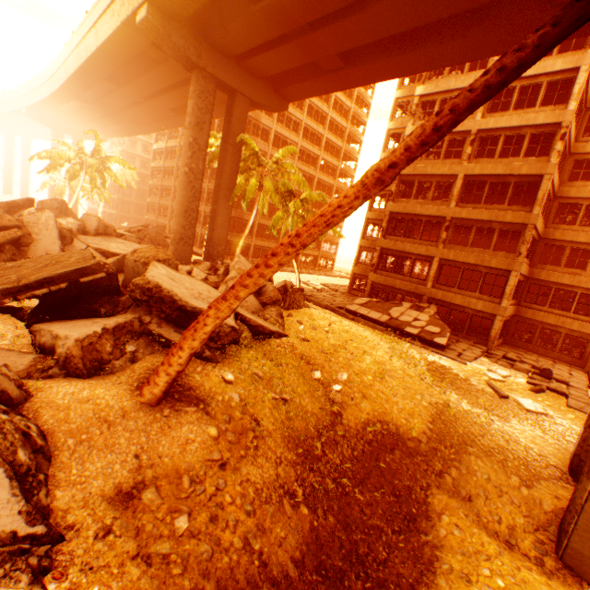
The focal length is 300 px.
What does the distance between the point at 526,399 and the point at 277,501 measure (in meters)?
13.3

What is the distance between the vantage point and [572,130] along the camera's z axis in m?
18.6

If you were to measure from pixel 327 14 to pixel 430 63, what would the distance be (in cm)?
639

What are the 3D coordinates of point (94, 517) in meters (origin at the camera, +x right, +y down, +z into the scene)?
(-2.71, 3.01, 3.99)

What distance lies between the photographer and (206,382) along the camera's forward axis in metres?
6.80

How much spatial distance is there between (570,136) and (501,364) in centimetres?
1527

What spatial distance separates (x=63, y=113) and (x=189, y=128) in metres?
40.6

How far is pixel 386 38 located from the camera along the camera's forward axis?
55.6ft

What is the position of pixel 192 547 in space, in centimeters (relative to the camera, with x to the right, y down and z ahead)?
(-152, 372, 436)

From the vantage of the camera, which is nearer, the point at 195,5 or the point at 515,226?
the point at 195,5

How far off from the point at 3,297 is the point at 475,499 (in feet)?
42.7

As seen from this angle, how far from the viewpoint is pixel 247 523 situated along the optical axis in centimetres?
516

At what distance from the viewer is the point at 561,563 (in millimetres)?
7535

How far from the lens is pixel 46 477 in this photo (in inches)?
160

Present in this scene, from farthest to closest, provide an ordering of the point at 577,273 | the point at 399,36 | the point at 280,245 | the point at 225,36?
1. the point at 577,273
2. the point at 225,36
3. the point at 399,36
4. the point at 280,245

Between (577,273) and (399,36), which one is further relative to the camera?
(577,273)

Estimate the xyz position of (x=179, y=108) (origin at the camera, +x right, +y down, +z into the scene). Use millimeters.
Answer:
(-13432, -21674, 34250)

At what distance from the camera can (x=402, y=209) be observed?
24.0m

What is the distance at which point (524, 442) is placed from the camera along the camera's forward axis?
10609 millimetres

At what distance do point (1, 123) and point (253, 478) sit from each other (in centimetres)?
8787

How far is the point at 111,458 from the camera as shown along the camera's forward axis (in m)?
4.67

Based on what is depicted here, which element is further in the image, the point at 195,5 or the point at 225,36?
the point at 225,36

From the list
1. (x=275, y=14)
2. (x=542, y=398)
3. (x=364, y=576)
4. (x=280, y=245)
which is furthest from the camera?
(x=275, y=14)
